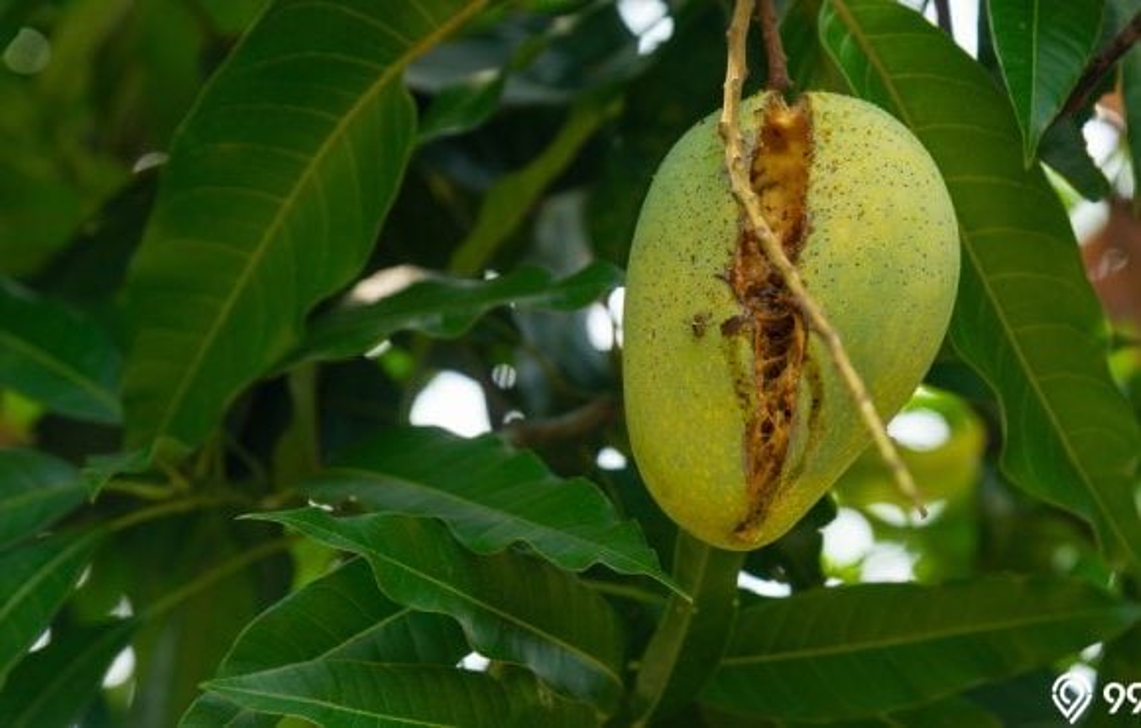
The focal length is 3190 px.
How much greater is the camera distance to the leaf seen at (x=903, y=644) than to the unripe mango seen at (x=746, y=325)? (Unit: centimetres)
The leaf seen at (x=903, y=644) is 21.6 centimetres farther back.
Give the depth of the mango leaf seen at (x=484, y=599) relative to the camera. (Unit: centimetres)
Maybe 84.9 centimetres.
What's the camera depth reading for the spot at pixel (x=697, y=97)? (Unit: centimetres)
Somewhere near 113.2 centimetres.
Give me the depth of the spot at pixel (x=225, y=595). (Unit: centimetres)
It's roughly 111.7 centimetres from the lens.
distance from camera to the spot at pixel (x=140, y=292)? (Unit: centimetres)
About 100.9 centimetres.
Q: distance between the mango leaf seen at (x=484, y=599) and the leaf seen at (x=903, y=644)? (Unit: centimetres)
About 16.2 centimetres, straight-line.
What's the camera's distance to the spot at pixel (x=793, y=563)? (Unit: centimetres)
Looks like 104.5 centimetres.
